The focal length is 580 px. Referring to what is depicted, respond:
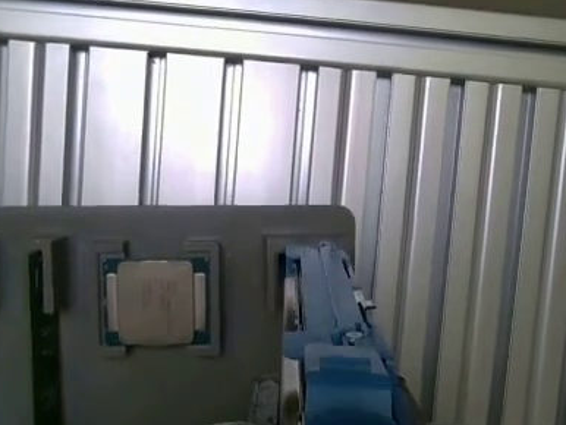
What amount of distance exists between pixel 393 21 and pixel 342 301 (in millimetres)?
179

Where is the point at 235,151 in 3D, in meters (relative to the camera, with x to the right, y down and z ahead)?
(-0.025, -0.031, 0.300)

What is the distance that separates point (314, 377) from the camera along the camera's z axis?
0.403 ft

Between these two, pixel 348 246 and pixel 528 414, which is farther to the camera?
pixel 528 414

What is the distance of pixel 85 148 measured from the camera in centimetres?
29.5

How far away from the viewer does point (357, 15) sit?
0.980ft

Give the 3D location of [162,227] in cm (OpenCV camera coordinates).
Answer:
(-6.0, 0.8, 29.0)

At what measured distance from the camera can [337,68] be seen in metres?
0.30

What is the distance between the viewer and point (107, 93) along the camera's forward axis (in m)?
0.29

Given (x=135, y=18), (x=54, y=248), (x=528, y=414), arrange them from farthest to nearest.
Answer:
(x=528, y=414), (x=135, y=18), (x=54, y=248)

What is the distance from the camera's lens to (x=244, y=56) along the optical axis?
0.30m

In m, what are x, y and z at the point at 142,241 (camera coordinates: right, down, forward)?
(-0.070, 0.014, 0.288)

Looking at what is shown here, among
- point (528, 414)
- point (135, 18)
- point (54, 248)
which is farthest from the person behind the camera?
point (528, 414)

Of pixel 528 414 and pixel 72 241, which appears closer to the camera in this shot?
pixel 72 241

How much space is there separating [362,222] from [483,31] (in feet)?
0.39

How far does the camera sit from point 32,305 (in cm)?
26.7

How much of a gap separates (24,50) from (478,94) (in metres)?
0.23

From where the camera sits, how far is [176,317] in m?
0.28

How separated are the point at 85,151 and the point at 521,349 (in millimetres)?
256

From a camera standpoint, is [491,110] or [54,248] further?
[491,110]

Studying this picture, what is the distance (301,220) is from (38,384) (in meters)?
0.15

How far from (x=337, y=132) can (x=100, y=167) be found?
123mm

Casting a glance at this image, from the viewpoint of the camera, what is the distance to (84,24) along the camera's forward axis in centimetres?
29.1
